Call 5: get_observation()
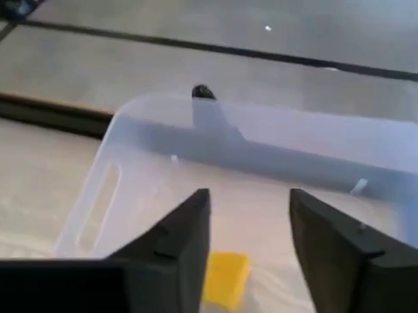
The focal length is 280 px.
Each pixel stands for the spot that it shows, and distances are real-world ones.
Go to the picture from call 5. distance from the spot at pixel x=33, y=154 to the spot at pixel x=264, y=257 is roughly 22.0 centimetres
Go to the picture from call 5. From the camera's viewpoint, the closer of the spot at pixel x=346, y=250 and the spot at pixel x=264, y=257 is the spot at pixel x=346, y=250.
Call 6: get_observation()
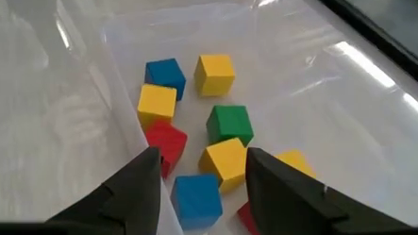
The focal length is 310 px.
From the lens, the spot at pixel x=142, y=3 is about 39.1 centimetres away.
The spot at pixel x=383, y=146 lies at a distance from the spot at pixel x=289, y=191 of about 30.4 centimetres.
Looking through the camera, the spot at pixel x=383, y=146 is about 33.4 centimetres away.
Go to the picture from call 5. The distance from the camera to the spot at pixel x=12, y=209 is 22.9 centimetres.
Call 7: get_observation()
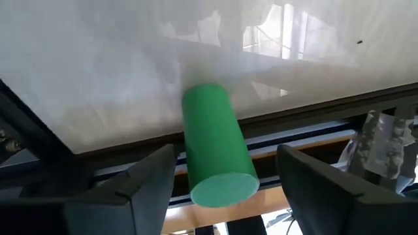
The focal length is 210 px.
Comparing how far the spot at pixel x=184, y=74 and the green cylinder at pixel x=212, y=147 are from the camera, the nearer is the green cylinder at pixel x=212, y=147.
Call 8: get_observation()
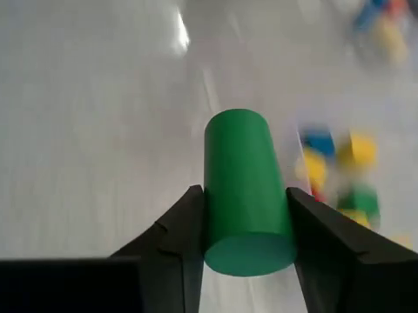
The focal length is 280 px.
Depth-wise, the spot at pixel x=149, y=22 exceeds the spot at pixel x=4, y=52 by 5.7 centimetres.
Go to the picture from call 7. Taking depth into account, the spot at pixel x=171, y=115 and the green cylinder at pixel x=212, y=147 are 5.1 centimetres apart.
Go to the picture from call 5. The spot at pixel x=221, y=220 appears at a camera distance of 21.7 centimetres.
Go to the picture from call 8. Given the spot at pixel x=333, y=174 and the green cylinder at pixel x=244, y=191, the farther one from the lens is the spot at pixel x=333, y=174.
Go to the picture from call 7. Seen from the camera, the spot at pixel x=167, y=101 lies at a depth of 13.4 centimetres.
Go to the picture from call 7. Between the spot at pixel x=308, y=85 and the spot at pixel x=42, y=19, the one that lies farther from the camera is the spot at pixel x=308, y=85.
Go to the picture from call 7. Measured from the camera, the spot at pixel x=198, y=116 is 11.5 centimetres away.
